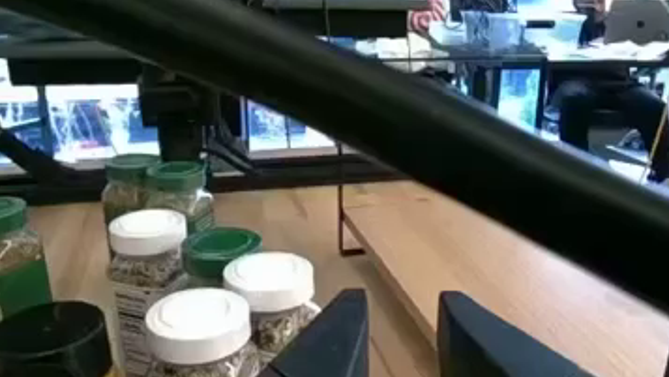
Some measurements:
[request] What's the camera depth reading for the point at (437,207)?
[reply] 21.4in.
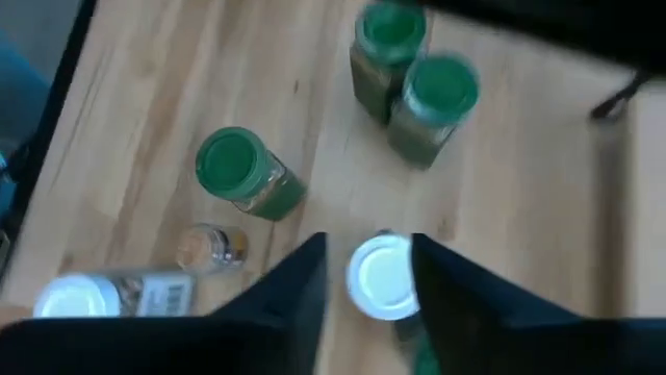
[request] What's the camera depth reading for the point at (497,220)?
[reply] 11.1in.
